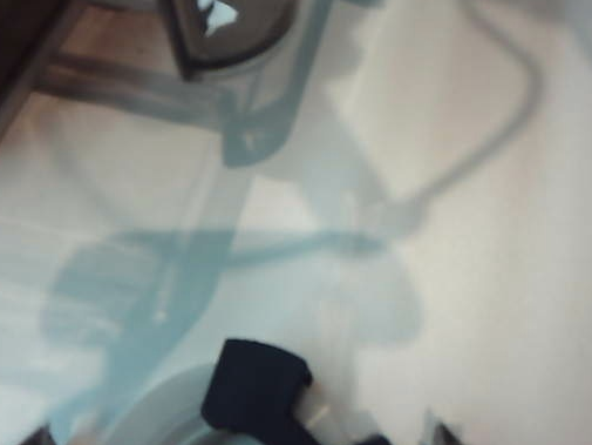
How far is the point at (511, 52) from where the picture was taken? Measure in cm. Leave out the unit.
15.4
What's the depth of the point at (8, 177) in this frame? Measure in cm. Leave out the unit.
13.7
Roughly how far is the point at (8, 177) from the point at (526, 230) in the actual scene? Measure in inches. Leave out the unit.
5.1
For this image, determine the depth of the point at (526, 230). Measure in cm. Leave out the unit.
12.8
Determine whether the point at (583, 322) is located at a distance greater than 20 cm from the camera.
no
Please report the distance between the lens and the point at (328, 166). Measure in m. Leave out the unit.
0.137
